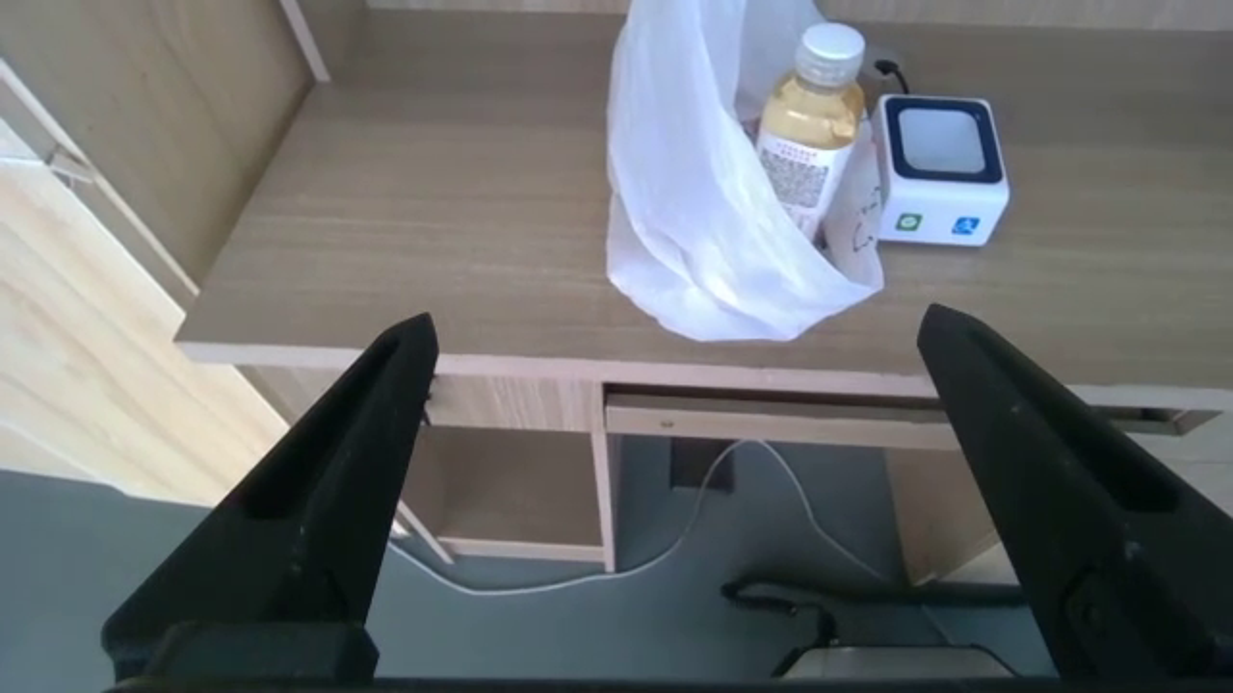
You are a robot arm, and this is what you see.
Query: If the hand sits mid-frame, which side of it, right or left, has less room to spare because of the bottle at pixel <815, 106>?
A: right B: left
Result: A: right
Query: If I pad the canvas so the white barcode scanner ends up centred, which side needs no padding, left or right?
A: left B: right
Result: A: left
